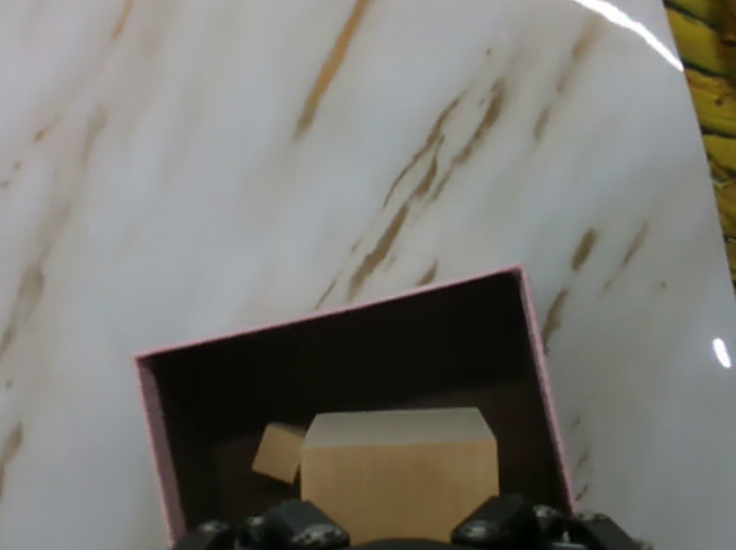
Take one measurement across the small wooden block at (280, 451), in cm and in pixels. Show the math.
True span ≈ 2.2 cm
Endpoints: (272, 477), (289, 426)
Apparent span = √((289 - 272)² + (477 - 426)²) = 54 px
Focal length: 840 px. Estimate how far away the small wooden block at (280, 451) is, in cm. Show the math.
Distance = focal length × true span / apparent span = 840 × 2.2 / 54 = 34.2 cm
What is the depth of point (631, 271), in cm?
36.7
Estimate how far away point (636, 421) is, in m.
0.365
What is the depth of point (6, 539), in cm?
36.8
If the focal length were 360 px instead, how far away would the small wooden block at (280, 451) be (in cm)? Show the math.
Distance = focal length × true span / apparent span = 360 × 2.2 / 54 = 14.7 cm
